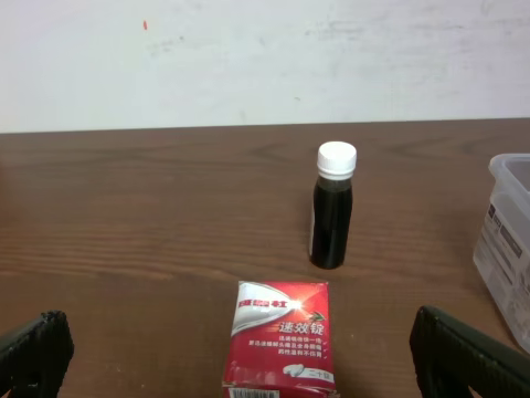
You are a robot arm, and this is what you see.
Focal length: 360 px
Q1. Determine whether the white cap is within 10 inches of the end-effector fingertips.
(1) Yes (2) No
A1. (1)

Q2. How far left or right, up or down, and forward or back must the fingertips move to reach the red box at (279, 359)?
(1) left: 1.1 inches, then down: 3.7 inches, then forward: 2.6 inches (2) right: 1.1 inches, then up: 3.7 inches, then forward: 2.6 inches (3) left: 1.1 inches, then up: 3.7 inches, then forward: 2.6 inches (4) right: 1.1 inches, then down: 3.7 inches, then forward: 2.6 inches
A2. (4)

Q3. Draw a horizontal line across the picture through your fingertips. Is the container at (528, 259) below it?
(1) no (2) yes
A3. (1)

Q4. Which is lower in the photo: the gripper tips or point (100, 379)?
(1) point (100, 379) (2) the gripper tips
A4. (1)

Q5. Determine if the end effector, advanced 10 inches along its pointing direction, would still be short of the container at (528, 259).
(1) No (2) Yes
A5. (1)

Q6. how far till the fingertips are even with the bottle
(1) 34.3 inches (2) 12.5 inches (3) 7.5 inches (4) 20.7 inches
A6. (3)

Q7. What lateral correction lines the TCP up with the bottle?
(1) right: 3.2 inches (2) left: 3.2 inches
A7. (1)

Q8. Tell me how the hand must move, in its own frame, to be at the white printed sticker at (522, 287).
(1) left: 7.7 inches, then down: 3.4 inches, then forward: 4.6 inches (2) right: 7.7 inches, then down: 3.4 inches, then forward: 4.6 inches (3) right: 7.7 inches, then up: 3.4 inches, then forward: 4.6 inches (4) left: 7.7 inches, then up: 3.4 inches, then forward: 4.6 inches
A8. (2)

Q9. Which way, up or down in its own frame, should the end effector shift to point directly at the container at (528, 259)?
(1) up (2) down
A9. (2)

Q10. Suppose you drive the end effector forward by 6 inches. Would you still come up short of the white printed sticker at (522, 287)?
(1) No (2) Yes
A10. (1)

